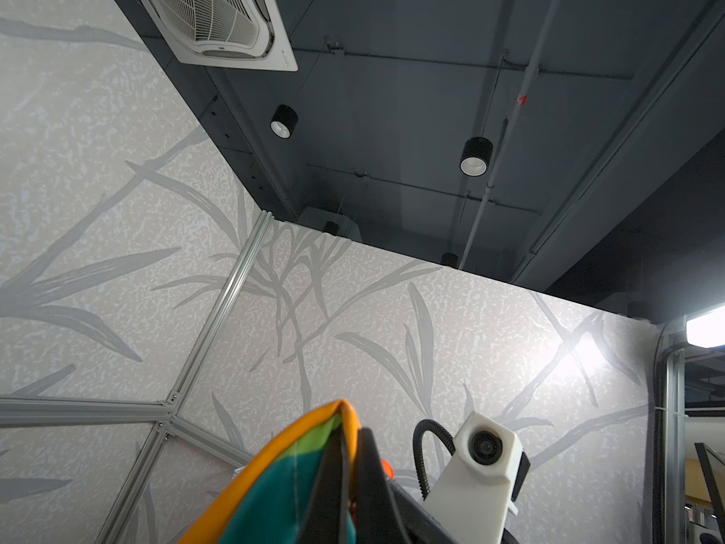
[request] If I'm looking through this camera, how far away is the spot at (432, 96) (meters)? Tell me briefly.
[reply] Looks like 2.67 m.
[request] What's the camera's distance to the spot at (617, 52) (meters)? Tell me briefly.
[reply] About 2.00 m.
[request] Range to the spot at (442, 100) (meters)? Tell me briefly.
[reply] Somewhere near 2.67 m.
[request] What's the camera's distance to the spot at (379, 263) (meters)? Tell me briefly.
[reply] 0.85 m from the camera.
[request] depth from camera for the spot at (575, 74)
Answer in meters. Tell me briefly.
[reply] Roughly 2.18 m from the viewpoint.
